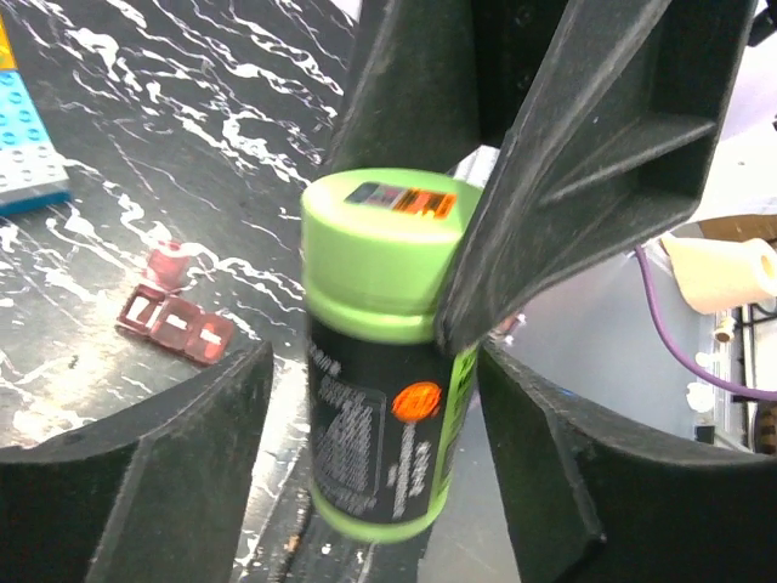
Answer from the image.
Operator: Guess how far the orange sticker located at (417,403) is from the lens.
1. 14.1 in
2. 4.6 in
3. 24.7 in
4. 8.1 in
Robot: 2
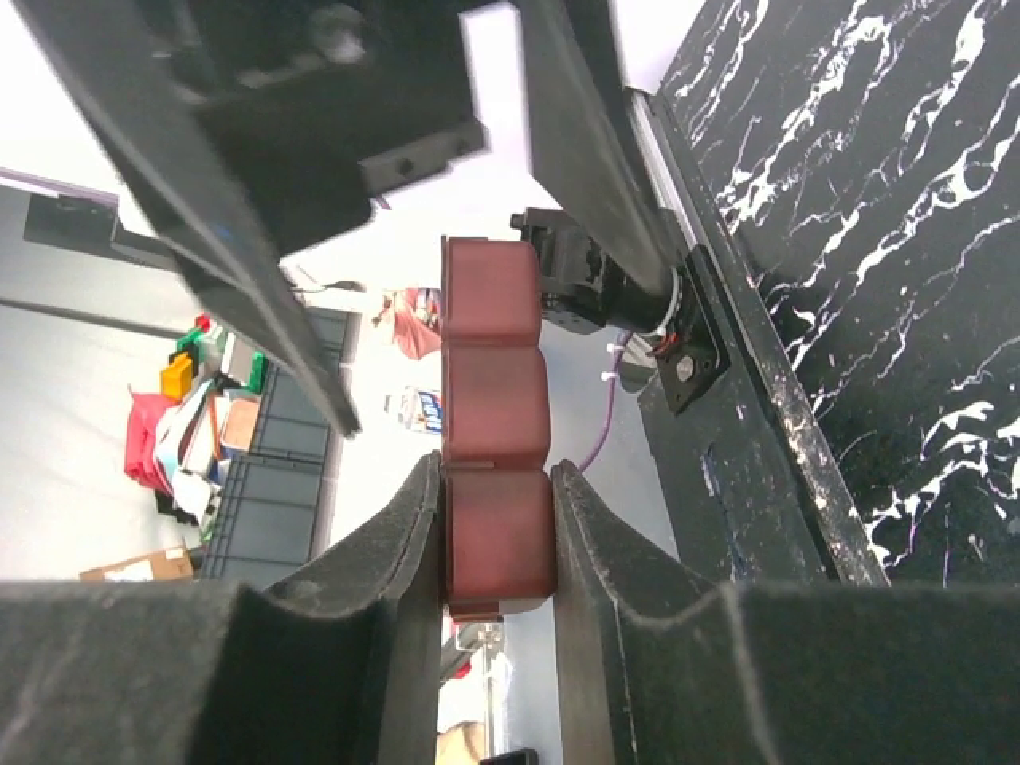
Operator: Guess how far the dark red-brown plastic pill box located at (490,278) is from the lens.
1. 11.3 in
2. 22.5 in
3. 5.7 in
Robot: 3
